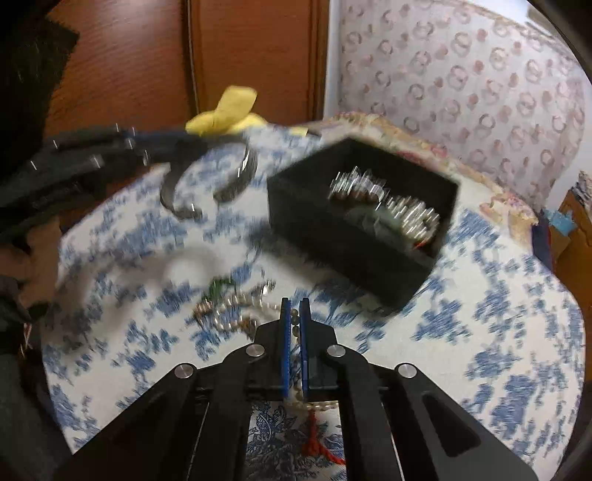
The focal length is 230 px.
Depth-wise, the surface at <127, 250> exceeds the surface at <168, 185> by 6.2 cm.
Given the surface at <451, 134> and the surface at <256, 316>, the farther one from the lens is the surface at <451, 134>.
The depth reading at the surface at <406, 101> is 148.3 cm.
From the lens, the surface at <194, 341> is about 13.6 cm away.
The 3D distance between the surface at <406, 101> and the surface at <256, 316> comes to 211.5 cm.
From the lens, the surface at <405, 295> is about 13.3 cm away.
